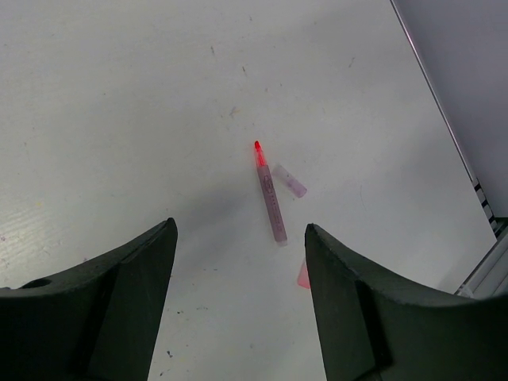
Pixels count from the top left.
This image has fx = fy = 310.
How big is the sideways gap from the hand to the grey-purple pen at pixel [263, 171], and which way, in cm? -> 1.5 centimetres right
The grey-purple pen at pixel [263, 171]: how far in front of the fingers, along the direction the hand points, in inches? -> approximately 5.1 inches
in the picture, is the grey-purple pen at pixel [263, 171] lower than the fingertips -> no
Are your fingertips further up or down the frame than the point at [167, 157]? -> down
